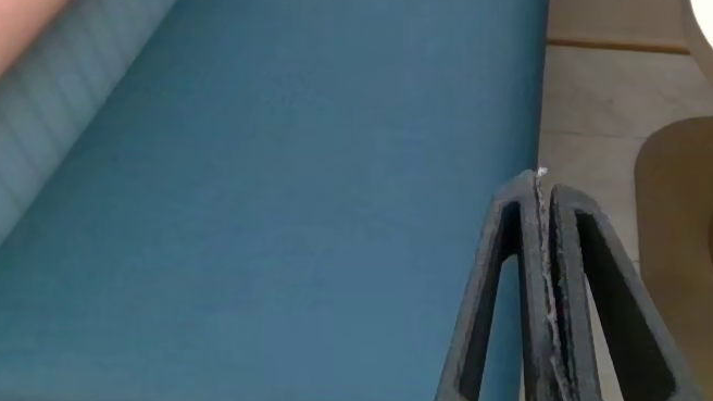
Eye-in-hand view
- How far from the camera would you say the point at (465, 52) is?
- 869 millimeters.
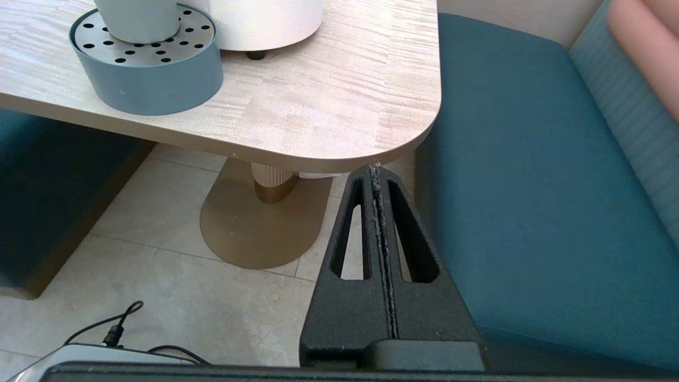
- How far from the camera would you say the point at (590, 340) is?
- 560 millimeters.
